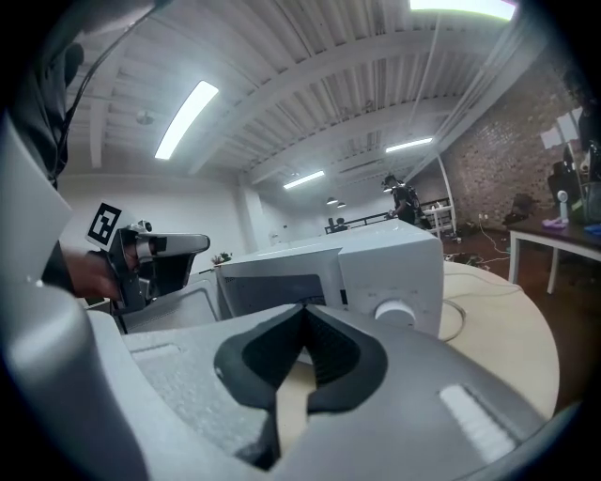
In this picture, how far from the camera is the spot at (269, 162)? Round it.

It's roughly 306 cm from the lens.

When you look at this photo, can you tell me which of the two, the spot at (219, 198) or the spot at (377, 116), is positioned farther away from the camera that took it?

The spot at (219, 198) is further away.

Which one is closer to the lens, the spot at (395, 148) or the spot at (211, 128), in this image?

The spot at (211, 128), by the look of it.

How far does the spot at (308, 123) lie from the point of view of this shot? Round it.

The camera is 219 cm from the spot at (308, 123).

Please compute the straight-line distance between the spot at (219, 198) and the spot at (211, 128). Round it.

Roughly 150 cm in a straight line.

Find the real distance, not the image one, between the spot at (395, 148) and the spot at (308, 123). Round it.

Straight line: 197 cm.

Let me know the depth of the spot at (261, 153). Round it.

Estimated at 274 cm.

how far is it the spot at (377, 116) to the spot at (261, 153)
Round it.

About 241 cm, straight-line.

